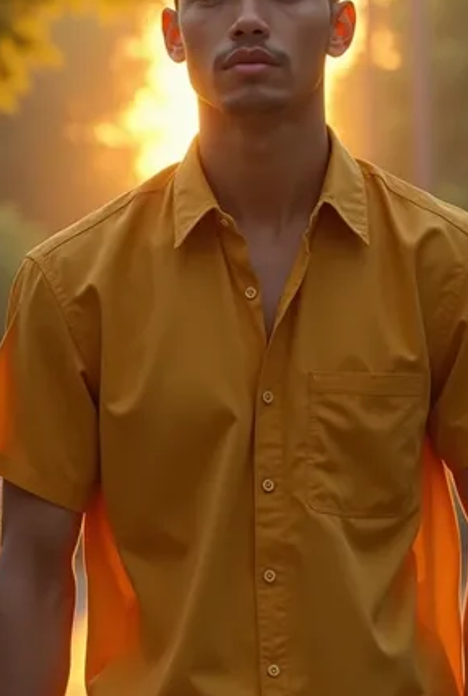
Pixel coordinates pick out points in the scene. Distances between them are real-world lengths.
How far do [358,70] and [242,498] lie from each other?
69.6m

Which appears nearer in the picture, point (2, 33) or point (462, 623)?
point (462, 623)

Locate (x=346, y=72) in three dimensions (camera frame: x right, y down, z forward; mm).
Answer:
(2903, -7081, 75618)

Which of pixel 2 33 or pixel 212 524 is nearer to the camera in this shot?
pixel 212 524

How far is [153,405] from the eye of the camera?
363 cm

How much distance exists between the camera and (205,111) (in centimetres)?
384

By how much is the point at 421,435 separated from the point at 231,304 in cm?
29

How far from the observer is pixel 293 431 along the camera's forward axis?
11.9 ft

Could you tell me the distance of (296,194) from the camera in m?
3.84

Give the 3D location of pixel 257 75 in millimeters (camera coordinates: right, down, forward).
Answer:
(30, -343, 3702)

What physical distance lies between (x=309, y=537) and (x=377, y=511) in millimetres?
107

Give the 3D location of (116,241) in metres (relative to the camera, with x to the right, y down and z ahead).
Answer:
(-0.15, -0.14, 3.76)

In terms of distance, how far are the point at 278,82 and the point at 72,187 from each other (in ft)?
247

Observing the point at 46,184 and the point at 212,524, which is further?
the point at 46,184

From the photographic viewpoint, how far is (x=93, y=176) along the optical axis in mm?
79356

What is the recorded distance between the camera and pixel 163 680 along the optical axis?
3.59 m

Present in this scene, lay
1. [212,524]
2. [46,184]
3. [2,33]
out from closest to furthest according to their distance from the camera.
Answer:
1. [212,524]
2. [2,33]
3. [46,184]

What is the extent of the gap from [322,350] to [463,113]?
6017 cm

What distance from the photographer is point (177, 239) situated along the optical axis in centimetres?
372

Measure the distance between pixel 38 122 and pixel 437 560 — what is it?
7464 cm

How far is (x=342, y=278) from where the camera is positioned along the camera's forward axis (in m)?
3.72

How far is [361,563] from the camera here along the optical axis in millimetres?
3629

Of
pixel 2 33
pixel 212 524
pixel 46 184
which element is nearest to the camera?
pixel 212 524
